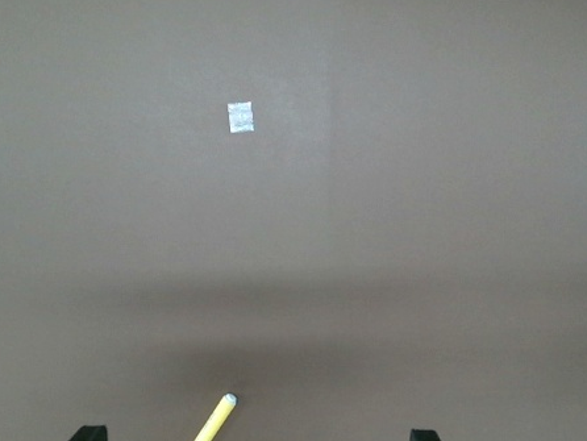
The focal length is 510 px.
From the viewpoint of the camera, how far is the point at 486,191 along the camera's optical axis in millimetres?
545

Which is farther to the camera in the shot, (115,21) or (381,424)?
(381,424)

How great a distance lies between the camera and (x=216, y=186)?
530 millimetres

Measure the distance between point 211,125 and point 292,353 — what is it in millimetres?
255

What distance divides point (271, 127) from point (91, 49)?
0.194m

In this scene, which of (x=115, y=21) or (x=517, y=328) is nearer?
(x=115, y=21)

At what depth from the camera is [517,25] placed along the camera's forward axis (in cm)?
53.4

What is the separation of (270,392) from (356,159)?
0.267m

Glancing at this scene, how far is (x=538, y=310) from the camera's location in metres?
0.558

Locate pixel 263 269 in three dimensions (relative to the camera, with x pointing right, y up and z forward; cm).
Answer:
(-3.1, -5.2, 53.9)

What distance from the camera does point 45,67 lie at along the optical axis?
512mm

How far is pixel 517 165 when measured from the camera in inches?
21.45

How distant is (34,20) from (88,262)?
24.5cm

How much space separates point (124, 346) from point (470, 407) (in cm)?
38.8

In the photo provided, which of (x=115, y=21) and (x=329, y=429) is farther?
(x=329, y=429)

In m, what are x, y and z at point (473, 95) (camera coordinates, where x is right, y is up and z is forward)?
(0.187, 0.130, 0.537)

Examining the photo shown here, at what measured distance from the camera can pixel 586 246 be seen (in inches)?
21.87

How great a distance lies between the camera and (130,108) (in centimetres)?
52.0

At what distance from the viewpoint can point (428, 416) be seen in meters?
0.560

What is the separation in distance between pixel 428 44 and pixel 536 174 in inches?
7.07

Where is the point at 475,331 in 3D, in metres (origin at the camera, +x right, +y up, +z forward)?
(0.201, -0.122, 0.556)
